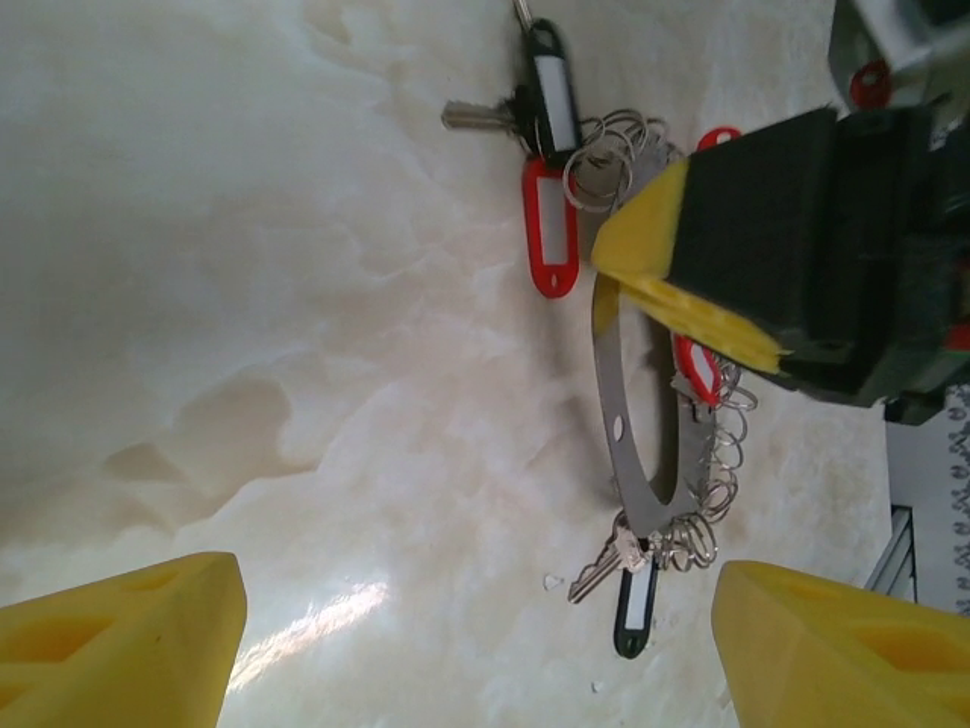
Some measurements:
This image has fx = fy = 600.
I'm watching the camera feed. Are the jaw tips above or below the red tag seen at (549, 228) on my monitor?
Below.
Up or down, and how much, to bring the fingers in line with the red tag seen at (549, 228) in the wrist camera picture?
Up 2.5 cm.
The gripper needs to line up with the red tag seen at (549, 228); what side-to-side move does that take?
Right 2.4 cm.
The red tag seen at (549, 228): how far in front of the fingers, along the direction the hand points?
Roughly 13.8 cm.
